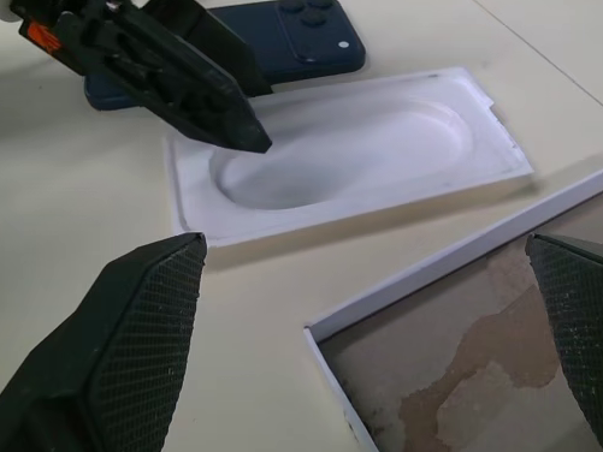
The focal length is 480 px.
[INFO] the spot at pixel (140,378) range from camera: 6.9 centimetres.
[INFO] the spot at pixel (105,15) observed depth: 16.5 centimetres.
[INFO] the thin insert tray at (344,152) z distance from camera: 25.0 centimetres.
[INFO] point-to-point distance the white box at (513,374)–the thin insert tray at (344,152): 13.4 centimetres.
